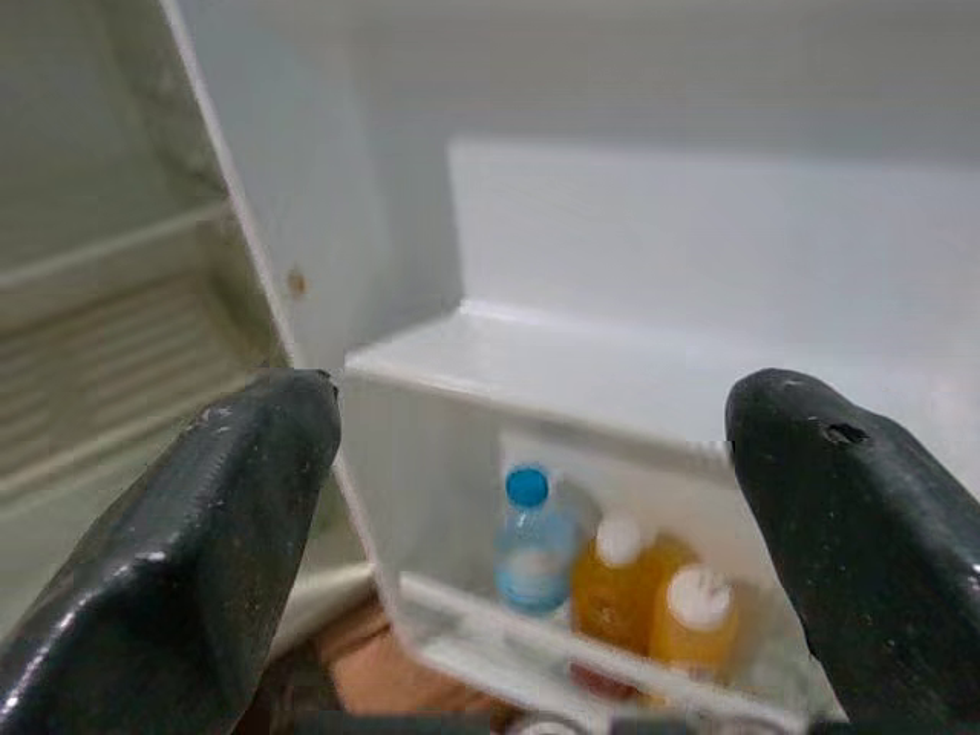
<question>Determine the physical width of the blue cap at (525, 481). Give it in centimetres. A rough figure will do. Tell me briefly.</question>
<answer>3 centimetres wide.</answer>
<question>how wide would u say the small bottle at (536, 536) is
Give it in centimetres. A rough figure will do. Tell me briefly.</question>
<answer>I'd estimate 5 centimetres.</answer>
